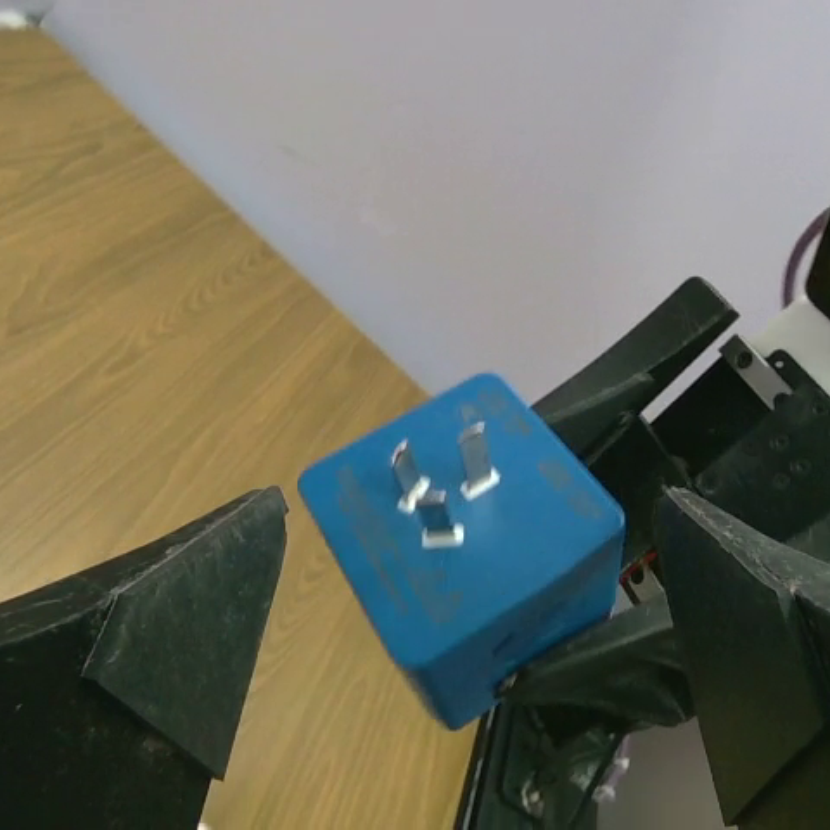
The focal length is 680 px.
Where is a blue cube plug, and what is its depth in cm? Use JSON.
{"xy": [474, 536], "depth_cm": 14.8}
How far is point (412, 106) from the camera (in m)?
0.662
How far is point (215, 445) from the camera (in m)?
0.528
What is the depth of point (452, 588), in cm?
14.2
